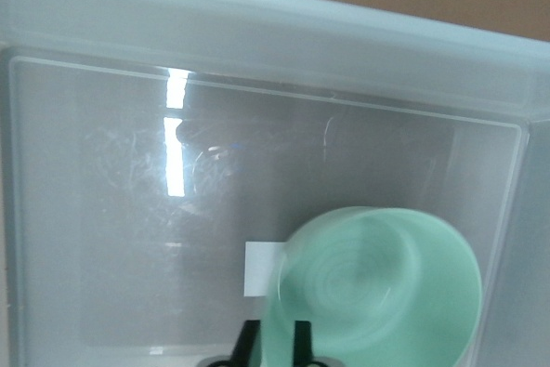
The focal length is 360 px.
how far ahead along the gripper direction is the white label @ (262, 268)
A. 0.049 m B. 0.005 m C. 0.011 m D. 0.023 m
A.
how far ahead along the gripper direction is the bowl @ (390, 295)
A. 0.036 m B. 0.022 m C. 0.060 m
C.
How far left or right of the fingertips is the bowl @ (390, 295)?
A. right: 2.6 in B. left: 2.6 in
A.
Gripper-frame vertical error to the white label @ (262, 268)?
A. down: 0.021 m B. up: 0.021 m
B.
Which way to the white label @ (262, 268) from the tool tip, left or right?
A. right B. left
B.
